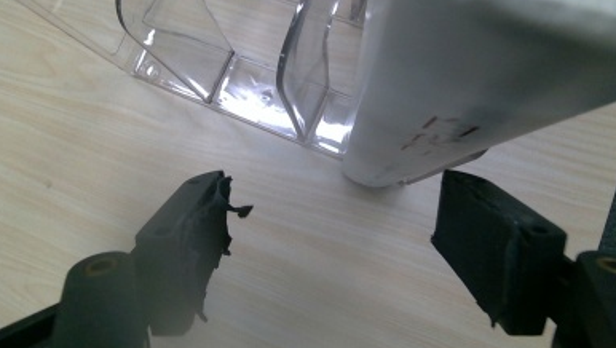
> How much distance separates the camera from point (0,19)? Reply in plain English.
Point (0,19) has a depth from the camera of 30.2 cm.
> From the camera's point of view, how much farther is point (24,144) than point (447,310)? Reply in plain English.
With point (447,310) set to zero depth, point (24,144) sits at 5.2 cm.
> Depth of point (514,259) from the viewer? Reply in plain English.
The distance from the camera to point (514,259) is 7.1 cm.
> Does point (48,45) fall at a range of less than 60 cm from the camera?
Yes.
> Is it more than 12 cm from the camera to point (91,29)?
Yes.
> what is distance of point (48,29) to the camera
Reply in plain English.
The camera's distance to point (48,29) comes out to 29.5 cm.
> How far apart, point to point, are point (24,144) and point (514,259)? Reply in plain English.
The vector from point (24,144) to point (514,259) has a length of 35.7 cm.
